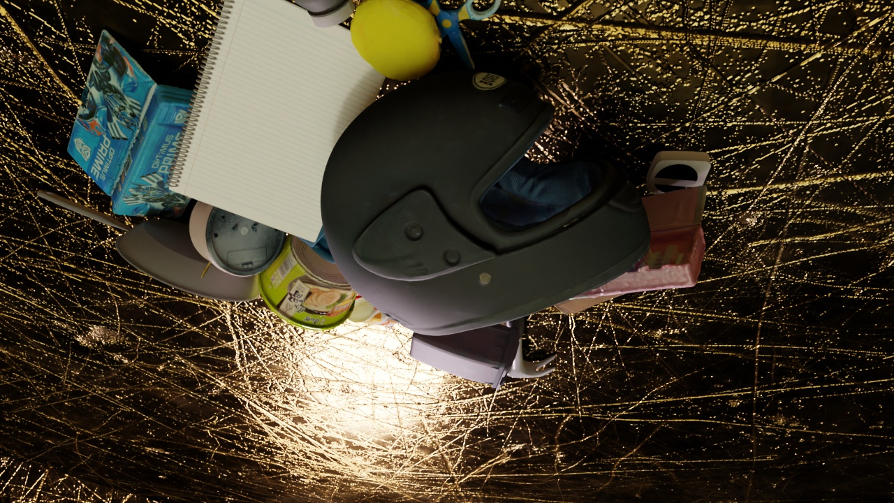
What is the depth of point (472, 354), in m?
0.970
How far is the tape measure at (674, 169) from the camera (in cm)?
75.1
